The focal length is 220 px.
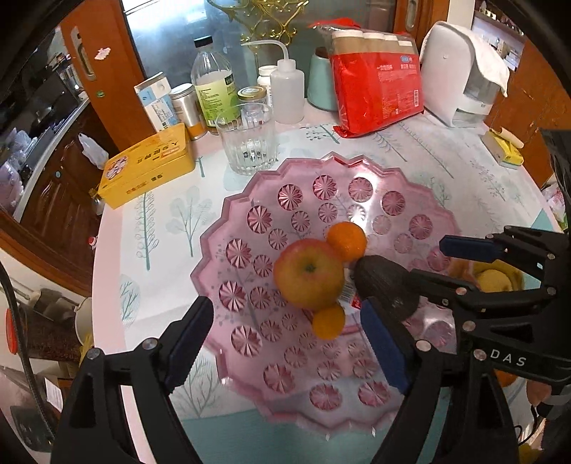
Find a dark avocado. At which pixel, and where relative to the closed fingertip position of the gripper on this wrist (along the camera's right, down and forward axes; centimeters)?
(387,286), offset (9.2, 0.5, 4.7)

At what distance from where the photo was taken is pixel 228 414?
17.3cm

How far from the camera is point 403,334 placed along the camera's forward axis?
76mm

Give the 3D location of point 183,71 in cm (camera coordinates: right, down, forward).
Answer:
(-20.5, -34.6, 30.9)

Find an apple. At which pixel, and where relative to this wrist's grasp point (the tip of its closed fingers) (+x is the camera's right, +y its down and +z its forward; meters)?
(309, 273), offset (0.021, -0.008, 0.052)

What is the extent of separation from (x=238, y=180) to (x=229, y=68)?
0.210m

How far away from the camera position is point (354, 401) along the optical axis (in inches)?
5.47

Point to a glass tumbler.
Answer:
[248, 143]

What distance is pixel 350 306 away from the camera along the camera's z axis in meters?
0.220

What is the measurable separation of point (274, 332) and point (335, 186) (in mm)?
173

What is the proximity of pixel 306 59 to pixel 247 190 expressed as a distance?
385 millimetres

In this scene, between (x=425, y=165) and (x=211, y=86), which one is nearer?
(x=211, y=86)

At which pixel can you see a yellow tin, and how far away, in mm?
[148,164], 286 mm

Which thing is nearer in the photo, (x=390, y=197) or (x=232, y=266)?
(x=232, y=266)

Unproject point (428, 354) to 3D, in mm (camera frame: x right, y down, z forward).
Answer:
(55, 43, 62)

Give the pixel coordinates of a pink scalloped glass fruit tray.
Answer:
[250, 221]

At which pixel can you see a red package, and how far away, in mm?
(375, 82), 274 mm

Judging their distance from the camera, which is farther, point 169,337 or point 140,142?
point 140,142

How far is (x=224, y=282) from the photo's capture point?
0.191 metres

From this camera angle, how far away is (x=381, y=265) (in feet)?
0.638

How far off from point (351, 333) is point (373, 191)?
162 mm

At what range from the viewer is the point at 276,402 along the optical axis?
0.133m

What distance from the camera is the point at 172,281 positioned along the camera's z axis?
9.66 inches
